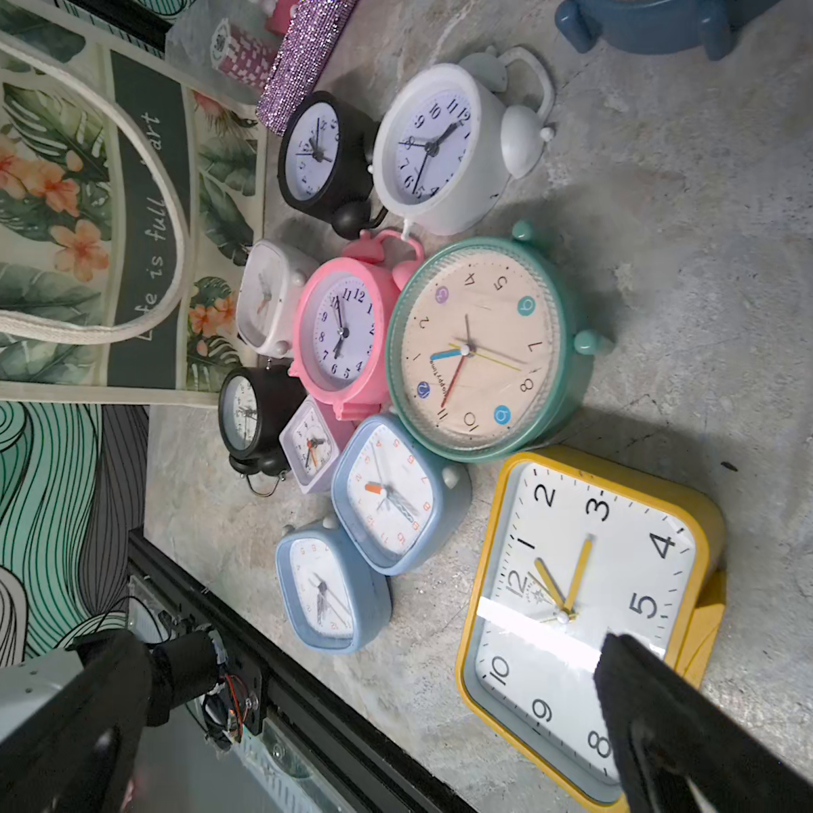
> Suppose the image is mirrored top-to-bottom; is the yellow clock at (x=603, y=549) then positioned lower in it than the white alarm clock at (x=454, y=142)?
no
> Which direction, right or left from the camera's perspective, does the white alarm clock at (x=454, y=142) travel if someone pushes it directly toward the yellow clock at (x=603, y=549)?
right
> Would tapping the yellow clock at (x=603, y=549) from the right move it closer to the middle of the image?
yes
